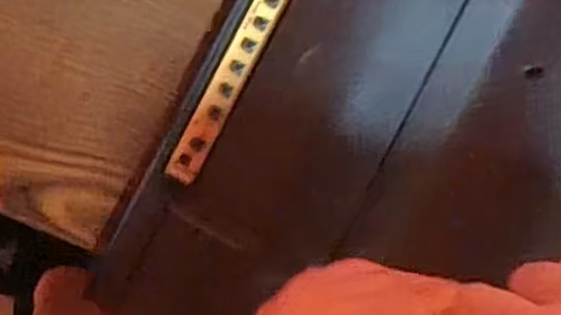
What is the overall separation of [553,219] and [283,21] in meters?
0.160

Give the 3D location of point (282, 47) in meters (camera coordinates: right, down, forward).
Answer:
(0.001, -0.055, 0.385)

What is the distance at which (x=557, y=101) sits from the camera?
367 mm

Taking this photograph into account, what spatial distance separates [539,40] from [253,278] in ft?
0.580

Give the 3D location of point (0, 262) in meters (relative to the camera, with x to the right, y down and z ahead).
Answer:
(-0.321, 0.121, 0.857)

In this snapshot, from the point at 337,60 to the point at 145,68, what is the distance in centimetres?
9.8

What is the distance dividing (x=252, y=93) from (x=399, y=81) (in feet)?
0.238

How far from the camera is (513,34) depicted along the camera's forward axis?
14.46 inches

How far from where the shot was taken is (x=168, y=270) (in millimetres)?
370

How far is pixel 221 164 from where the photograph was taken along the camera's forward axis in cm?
37.8

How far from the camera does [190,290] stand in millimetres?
368

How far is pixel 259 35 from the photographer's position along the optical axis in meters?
0.384

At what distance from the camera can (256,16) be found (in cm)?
38.4

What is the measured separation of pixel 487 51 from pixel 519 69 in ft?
0.056

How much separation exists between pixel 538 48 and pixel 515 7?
2.2 centimetres

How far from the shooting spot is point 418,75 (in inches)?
14.52

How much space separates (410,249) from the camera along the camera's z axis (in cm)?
36.4

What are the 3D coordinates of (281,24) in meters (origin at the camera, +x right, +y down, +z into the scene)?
(0.000, -0.067, 0.386)
